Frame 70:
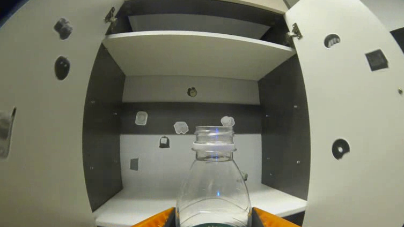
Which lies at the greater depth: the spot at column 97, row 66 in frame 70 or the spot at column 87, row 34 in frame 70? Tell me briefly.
The spot at column 97, row 66 in frame 70, by depth.

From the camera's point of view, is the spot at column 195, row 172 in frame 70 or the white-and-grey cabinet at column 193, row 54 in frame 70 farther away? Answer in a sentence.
The more distant is the white-and-grey cabinet at column 193, row 54 in frame 70.

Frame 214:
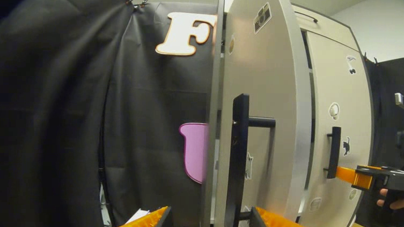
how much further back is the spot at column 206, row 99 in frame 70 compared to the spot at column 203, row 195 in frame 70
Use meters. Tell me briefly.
Just about 0.471 m.

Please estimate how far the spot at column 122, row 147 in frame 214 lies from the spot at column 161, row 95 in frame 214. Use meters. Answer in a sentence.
My estimate is 0.288 m.

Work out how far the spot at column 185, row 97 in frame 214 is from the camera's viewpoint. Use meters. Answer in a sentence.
Its depth is about 0.703 m.

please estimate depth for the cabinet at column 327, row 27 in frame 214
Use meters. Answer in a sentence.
The depth is 0.390 m.

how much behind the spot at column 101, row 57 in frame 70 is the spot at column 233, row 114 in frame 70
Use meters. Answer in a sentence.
The spot at column 233, row 114 in frame 70 sits 0.253 m further back.

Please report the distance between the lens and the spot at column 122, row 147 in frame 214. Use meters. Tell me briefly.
About 0.620 m.

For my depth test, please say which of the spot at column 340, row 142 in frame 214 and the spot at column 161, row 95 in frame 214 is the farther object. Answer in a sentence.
The spot at column 161, row 95 in frame 214 is more distant.

